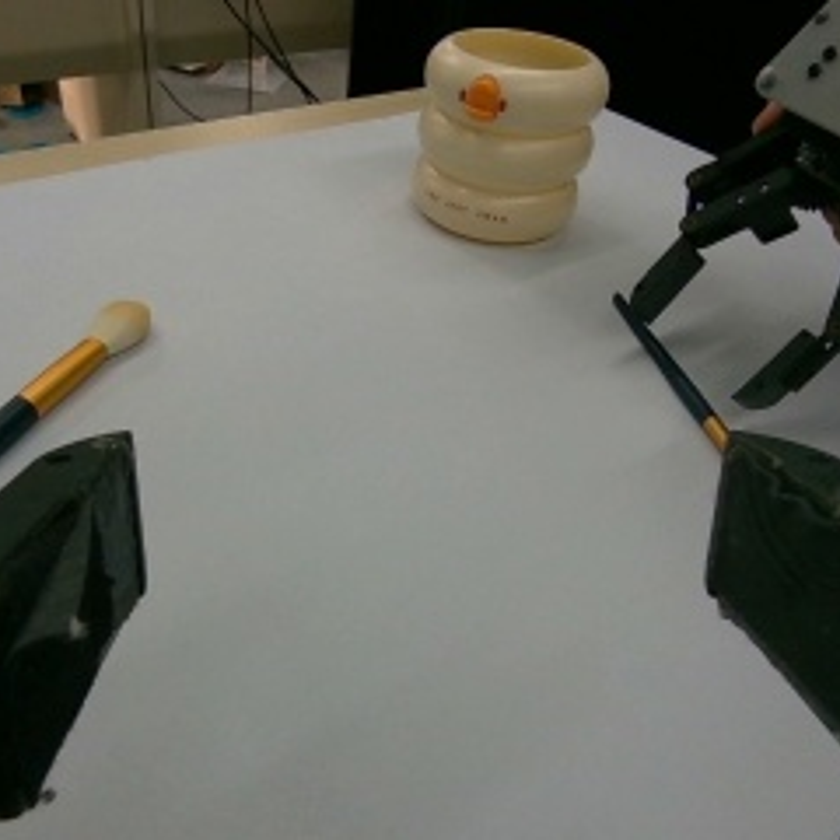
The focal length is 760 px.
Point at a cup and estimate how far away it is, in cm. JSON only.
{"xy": [512, 78], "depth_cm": 39.0}
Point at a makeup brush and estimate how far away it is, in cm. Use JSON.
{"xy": [124, 323], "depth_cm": 33.8}
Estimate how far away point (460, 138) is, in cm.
42.0
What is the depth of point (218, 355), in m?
0.35
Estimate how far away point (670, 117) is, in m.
1.01
